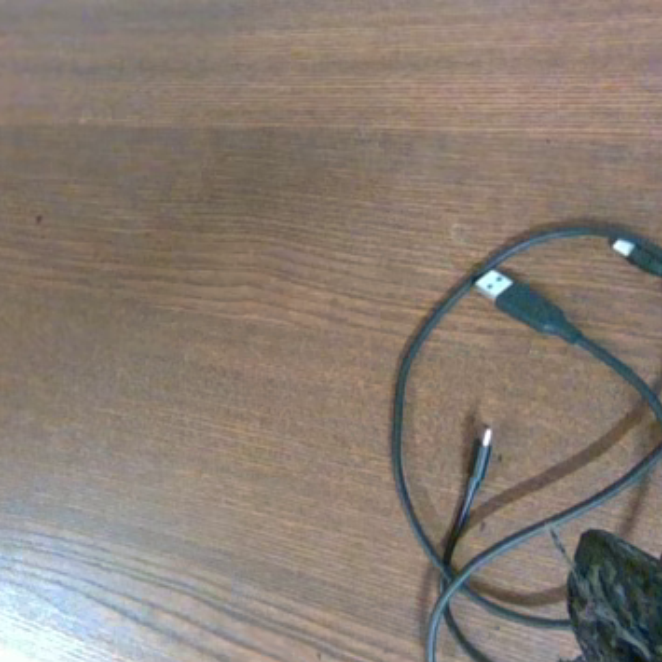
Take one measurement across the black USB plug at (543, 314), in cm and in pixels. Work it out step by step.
True size ≈ 4.9 cm
Opposite edges: (479, 278), (580, 335)
Size in the image = √((580 - 479)² + (335 - 278)²) = 116 px
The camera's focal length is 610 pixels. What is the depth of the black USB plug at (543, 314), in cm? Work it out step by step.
Depth = focal length × true size / size in the image = 610 × 4.9 / 116 = 25.8 cm
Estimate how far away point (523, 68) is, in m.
0.296
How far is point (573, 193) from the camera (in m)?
0.277
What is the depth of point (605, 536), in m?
0.088
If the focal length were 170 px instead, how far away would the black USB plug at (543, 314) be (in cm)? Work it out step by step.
Depth = focal length × true size / size in the image = 170 × 4.9 / 116 = 7.2 cm
